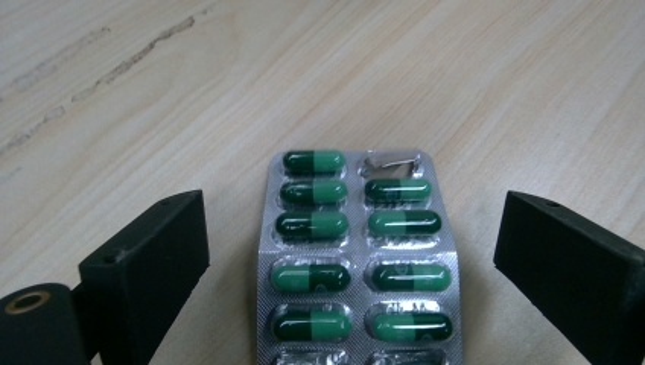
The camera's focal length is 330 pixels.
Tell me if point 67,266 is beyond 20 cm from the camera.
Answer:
No.
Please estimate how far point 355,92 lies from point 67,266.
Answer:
~11.9 cm.
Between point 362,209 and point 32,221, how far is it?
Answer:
~11.3 cm.
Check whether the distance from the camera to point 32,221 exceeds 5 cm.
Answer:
Yes.
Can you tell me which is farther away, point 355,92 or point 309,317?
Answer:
Point 355,92.
